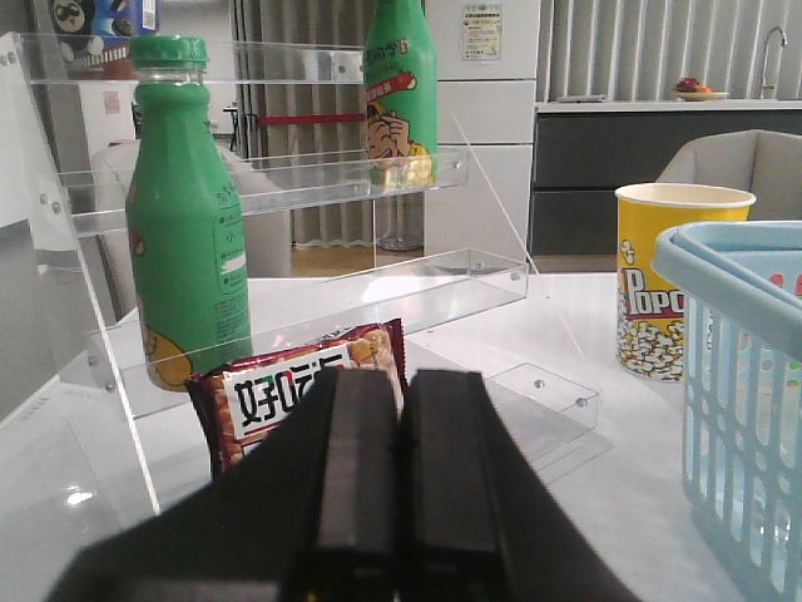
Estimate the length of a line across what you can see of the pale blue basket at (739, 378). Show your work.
Physical size ≈ 21.2 cm
Edges: (727, 222), (727, 570)
Apparent size = 570 − 222 = 348 px
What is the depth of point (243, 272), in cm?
38.1
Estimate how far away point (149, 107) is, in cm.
33.6
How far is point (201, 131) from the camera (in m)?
0.35
